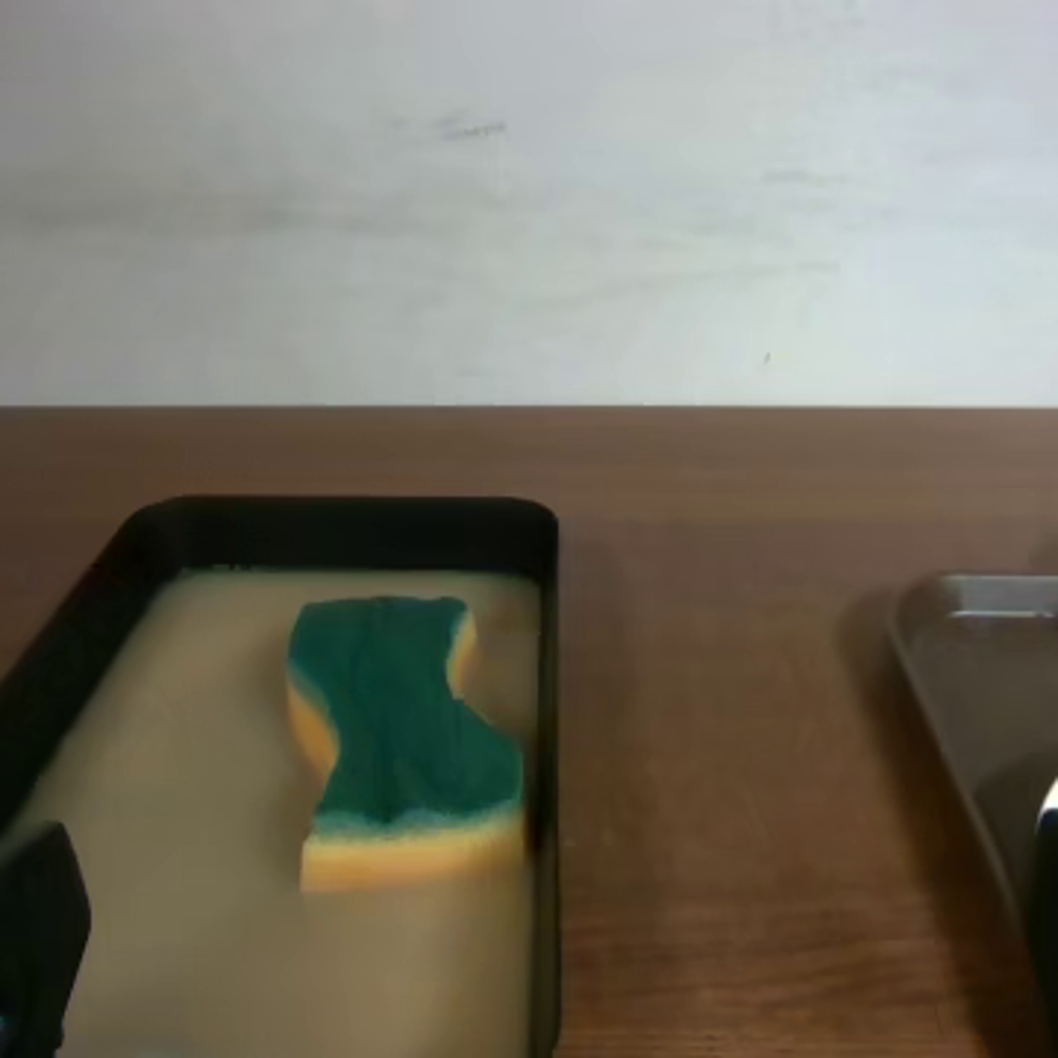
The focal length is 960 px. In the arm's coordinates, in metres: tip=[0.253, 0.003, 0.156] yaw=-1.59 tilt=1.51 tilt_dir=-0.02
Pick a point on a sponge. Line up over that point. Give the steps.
Sponge: at (418, 821)
Where the gripper would land: below the picture
Gap right in the picture ≈ -0.040 m
Gap up in the picture ≈ 0.133 m
Picture right, in the arm's axes = (cos(yaw), sin(yaw)) = (cos(-1.59), sin(-1.59)) = (-0.019, -1.000)
Picture up, in the arm's axes = (-sin(yaw), cos(yaw)) = (1.000, -0.019)
Move = gap right · picture right + gap up · picture up = -0.040 · (-0.019, -1.000) + 0.133 · (1.000, -0.019) = (0.134, 0.037) m
New position = tip + move = (0.253, 0.003) + (0.134, 0.037) = (0.387, 0.040) m
Distance to move = √(0.134² + 0.037²) = 0.139 m
Already lined up (within 0.02 m)? 0.139 ≥ 0.02, so no
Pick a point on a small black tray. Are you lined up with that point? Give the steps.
Small black tray: at (1044, 659)
Where the gripper would land: below the picture
Gap right in the picture ≈ 0.203 m
Gap up in the picture ≈ 0.252 m
Picture right, in the arm's axes = (cos(yaw), sin(yaw)) = (cos(-1.59), sin(-1.59)) = (-0.019, -1.000)
Picture up, in the arm's axes = (-sin(yaw), cos(yaw)) = (1.000, -0.019)
Move = gap right · picture right + gap up · picture up = 0.203 · (-0.019, -1.000) + 0.252 · (1.000, -0.019) = (0.248, -0.208) m
New position = tip + move = (0.253, 0.003) + (0.248, -0.208) = (0.501, -0.205) m
Distance to move = √(0.248² + (-0.208)²) = 0.324 m
Lined up (within 0.02 m)? 0.324 ≥ 0.02, so no
